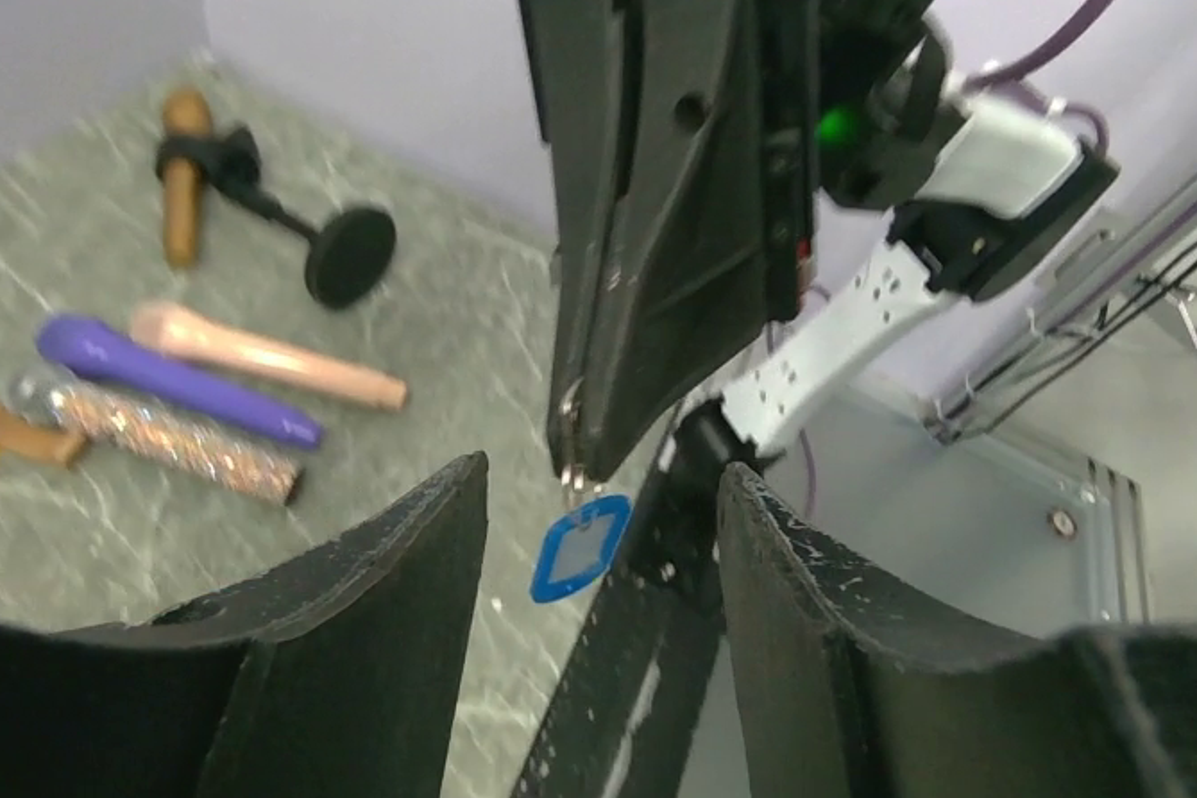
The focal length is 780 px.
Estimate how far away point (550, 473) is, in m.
0.736
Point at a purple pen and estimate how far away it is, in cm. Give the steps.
Pixel: (79, 342)
Edges: (40, 332), (320, 426)
Apparent size = sqrt((320 - 40)^2 + (426 - 332)^2) = 295 px
True size ≈ 23.1 cm
Distance = focal length * true size / apparent size = 780 * 23.1 / 295 = 61.1 cm
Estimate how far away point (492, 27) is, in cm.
80.5
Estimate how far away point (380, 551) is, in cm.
9.5
